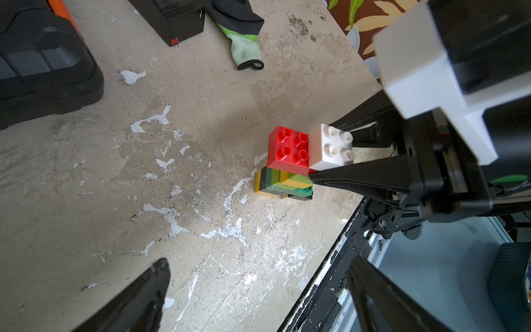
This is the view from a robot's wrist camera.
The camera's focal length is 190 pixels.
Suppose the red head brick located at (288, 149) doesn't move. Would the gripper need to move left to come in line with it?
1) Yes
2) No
2)
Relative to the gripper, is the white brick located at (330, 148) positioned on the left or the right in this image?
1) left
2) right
2)
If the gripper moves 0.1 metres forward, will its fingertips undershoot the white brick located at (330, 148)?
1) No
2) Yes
1)
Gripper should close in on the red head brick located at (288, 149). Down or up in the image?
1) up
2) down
1)
